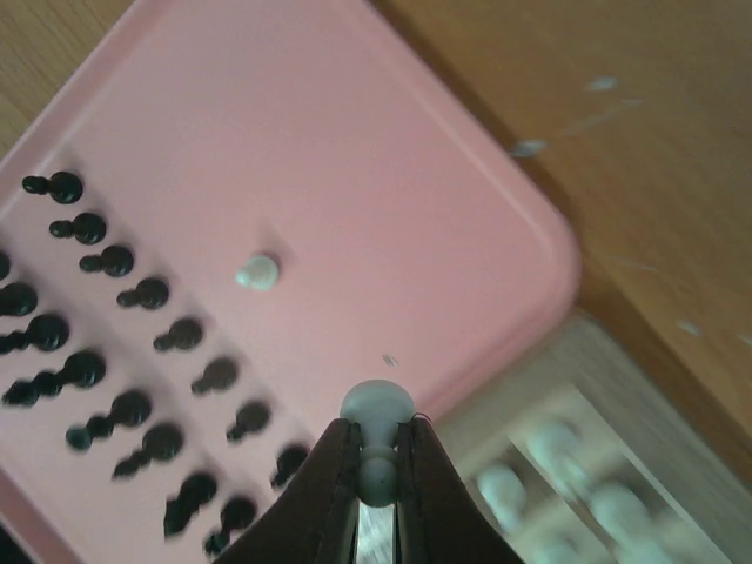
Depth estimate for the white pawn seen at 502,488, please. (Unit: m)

The camera is separated from the white pawn seen at 502,488 by 0.181 m.

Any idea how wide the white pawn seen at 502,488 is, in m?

The real-world width of the white pawn seen at 502,488 is close to 0.016 m.

